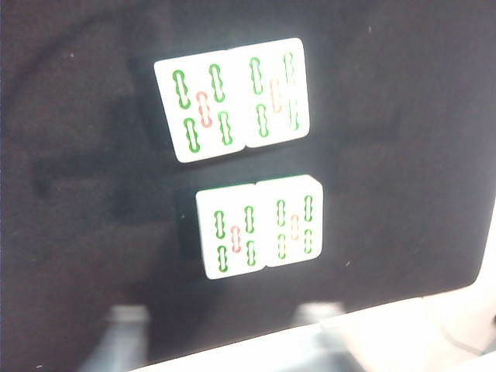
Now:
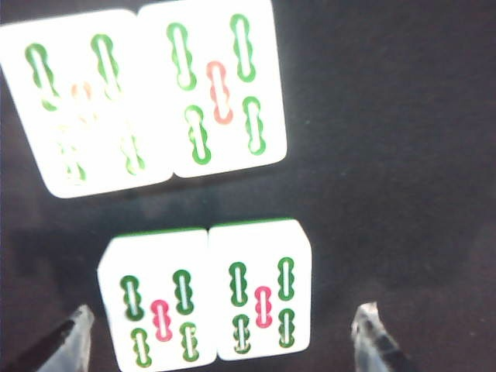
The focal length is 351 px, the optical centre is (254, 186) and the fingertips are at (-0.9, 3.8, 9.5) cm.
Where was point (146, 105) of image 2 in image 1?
[235, 104]
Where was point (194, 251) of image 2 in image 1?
[255, 194]
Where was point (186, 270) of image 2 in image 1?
[251, 205]
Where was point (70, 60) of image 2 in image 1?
[197, 79]
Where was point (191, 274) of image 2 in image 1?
[253, 208]
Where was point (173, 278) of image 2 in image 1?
[244, 211]
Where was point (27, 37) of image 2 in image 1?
[174, 67]
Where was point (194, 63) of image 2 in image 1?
[262, 79]
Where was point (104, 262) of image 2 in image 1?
[200, 202]
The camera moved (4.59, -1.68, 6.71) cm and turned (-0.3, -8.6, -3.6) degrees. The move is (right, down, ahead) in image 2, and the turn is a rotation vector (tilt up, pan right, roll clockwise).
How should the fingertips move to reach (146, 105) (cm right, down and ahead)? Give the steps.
Same point in image 1: (235, 104)
Lens distortion: small
With the camera's turn undone = (235, 104) rotated by (0.3, 8.6, 3.6) degrees = (293, 102)
Shift in x = 293 - 146 = 147 px
Pixels from centre = 293 - 254 = 39 px
Depth = (focal length * move right - pixels from centre * move ahead) / shift = (351 * 4.59 - 39 * 6.71) / 147 = (1611.09 - 261.69) / 147 = 1349.4 / 147 = 9.2 cm
Right of the camera = (x - centre x) * depth / focal length = (146 - 254) * 9.2 / 351 = -2.8 cm
Down from the camera = (y - centre y) * depth / focal length = (105 - 186) * 9.2 / 351 = -2.1 cm
Offset = (right, down, depth) - fingertips = (-2.8, -2.1, 9.2) - (-0.9, 3.8, 9.5) = (-1.9, -5.9, -0.3) cm
If I closed now, would that point be between the fingertips? no
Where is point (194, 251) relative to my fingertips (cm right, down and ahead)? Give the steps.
Same point in image 1: (255, 194)
Lens distortion: small
With the camera's turn undone = (255, 194) rotated by (0.3, 8.6, 3.6) degrees = (308, 194)
Shift in x = 308 - 194 = 114 px
Pixels from centre = 308 - 254 = 54 px
Depth = (focal length * move right - pixels from centre * move ahead) / shift = (351 * 4.59 - 54 * 6.71) / 114 = (1611.09 - 362.34) / 114 = 1248.75 / 114 = 11.0 cm
Right of the camera = (x - centre x) * depth / focal length = (194 - 254) * 11.0 / 351 = -1.9 cm
Down from the camera = (y - centre y) * depth / focal length = (251 - 186) * 11.0 / 351 = 2.0 cm
Offset = (right, down, depth) - fingertips = (-1.9, 2.0, 11.0) - (-0.9, 3.8, 9.5) = (-1.0, -1.8, 1.5) cm
If I closed now, would that point be between the fingertips? no
